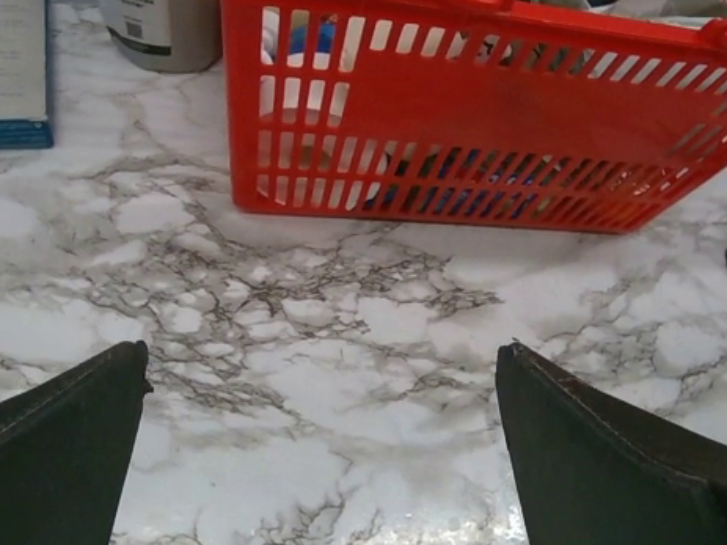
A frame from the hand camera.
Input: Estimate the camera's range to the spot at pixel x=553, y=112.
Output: around 41.7cm
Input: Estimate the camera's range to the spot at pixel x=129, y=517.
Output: around 36.3cm
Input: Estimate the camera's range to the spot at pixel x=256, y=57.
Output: around 34.9cm
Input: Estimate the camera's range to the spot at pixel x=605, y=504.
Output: around 9.0cm
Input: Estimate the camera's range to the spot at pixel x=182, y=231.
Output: around 48.0cm
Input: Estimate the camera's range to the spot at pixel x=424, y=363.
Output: around 46.9cm
